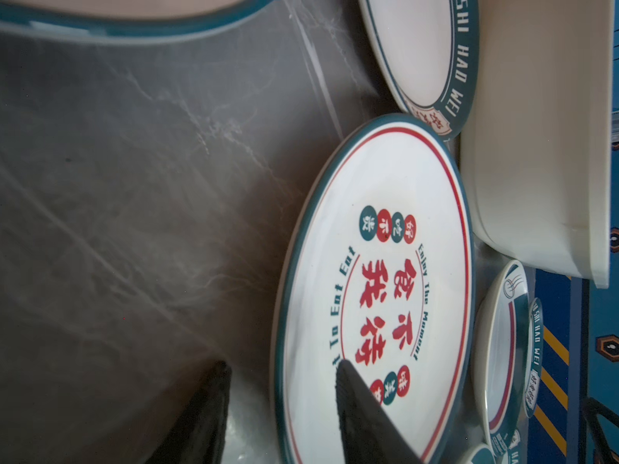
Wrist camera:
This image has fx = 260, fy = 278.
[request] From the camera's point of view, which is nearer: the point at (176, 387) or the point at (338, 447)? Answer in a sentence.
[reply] Out of the point at (176, 387) and the point at (338, 447), closest to the camera is the point at (176, 387).
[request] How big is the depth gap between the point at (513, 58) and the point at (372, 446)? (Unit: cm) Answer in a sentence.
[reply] The depth gap between the point at (372, 446) and the farther point at (513, 58) is 15.4 centimeters.
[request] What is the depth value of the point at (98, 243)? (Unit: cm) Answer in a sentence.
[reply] Along the camera's viewing axis, the point at (98, 243) is 6.8 centimeters out.
